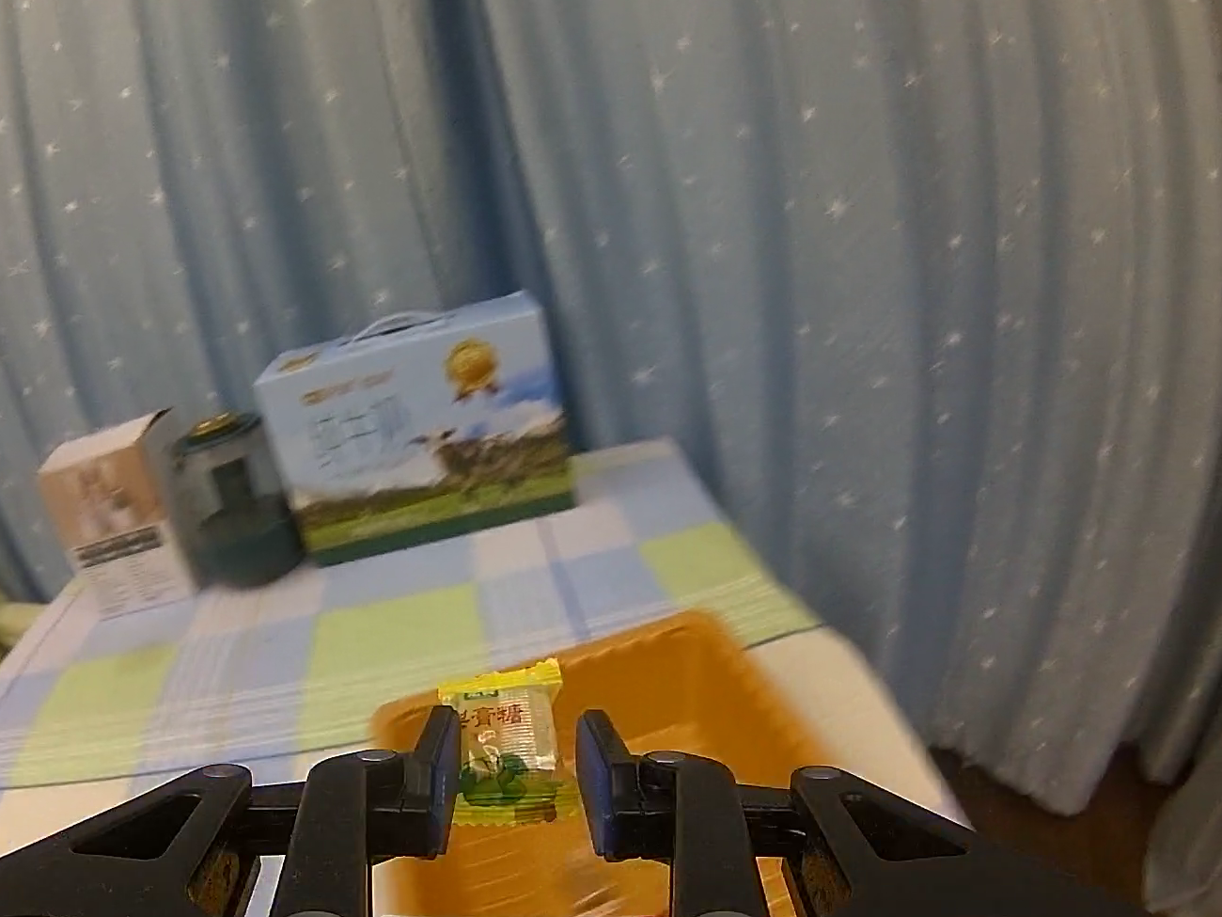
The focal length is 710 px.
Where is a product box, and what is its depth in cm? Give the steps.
Position in the image: (417, 426)
Edge pixels: (278, 459), (560, 393)
Apparent span = √((560 − 278)² + (459 − 393)²) = 290 px
Actual span ≈ 27.7 cm
Depth = focal length × actual span ÷ apparent span = 710 × 27.7 ÷ 290 = 67.8 cm
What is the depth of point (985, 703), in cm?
103.1
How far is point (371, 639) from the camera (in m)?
0.580
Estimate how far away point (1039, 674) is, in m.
0.920
